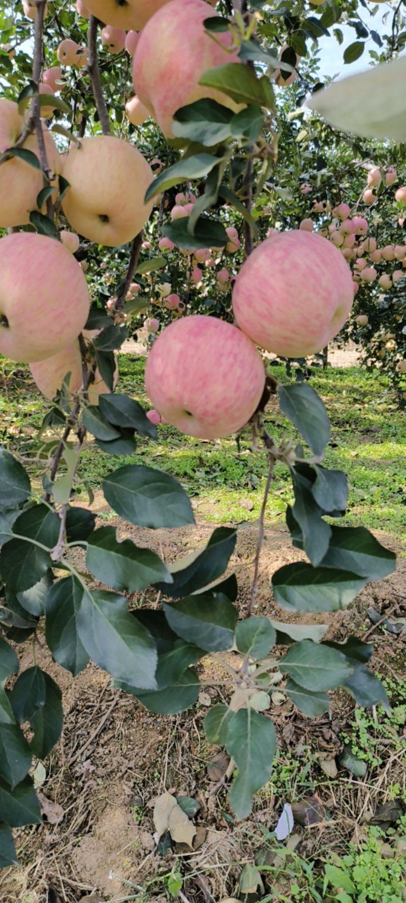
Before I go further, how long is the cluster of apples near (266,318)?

15.6 centimetres

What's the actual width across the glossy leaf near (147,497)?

4.0 centimetres

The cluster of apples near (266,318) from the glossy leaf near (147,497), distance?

14.6 centimetres

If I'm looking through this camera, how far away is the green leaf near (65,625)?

51.8 centimetres

